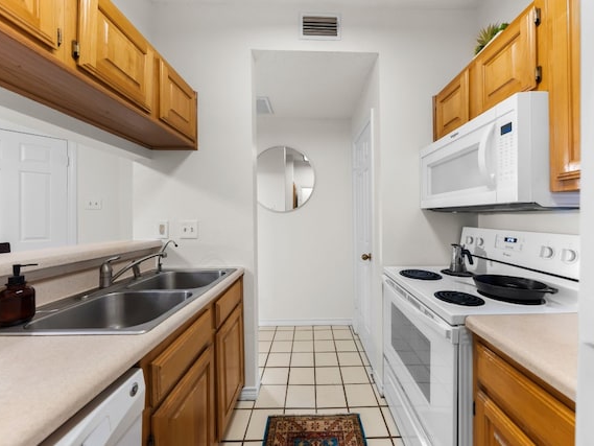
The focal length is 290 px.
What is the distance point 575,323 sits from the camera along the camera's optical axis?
0.93 meters

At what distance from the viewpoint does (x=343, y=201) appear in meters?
3.23

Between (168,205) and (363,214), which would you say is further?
(363,214)

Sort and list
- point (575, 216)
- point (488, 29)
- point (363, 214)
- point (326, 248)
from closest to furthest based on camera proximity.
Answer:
point (575, 216), point (488, 29), point (363, 214), point (326, 248)

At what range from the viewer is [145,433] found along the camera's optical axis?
2.74ft

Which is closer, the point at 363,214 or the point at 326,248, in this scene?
the point at 363,214

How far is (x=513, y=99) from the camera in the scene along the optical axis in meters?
1.11

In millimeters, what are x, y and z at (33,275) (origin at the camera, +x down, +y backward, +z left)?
(196, -1146, 982)

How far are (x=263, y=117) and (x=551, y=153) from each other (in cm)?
269

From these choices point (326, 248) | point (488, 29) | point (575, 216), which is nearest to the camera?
point (575, 216)

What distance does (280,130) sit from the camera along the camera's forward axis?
10.6 ft

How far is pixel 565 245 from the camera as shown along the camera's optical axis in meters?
1.20

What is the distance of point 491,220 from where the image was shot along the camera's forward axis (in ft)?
5.99

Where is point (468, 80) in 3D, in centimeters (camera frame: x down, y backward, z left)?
(-78, -157, -94)

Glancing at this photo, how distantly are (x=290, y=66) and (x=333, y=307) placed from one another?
2.39m

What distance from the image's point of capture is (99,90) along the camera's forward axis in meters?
1.11

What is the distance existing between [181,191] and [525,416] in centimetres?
199

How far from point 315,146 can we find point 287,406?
8.01 ft

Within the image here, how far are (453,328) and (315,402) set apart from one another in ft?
4.08

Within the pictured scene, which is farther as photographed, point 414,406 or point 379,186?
point 379,186

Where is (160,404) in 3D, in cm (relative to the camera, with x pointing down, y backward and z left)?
(54, -90, 41)

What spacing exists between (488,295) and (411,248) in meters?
0.74

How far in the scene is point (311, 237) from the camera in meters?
3.24
